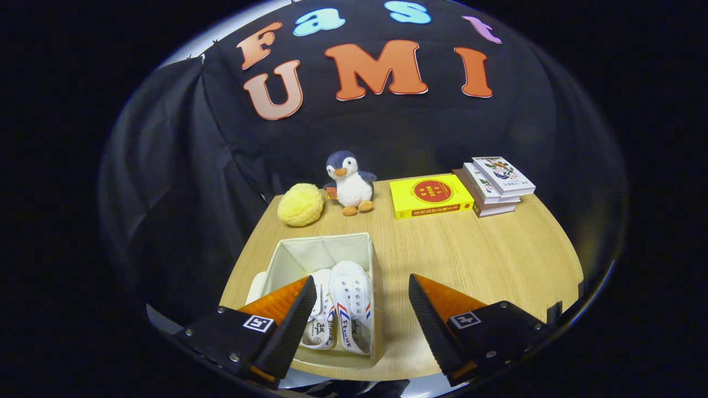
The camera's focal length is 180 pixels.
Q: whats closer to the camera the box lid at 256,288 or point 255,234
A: box lid at 256,288
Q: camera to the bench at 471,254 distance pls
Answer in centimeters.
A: 37.6
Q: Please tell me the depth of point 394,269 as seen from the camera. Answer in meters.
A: 0.408
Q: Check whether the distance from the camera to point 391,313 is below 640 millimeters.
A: yes
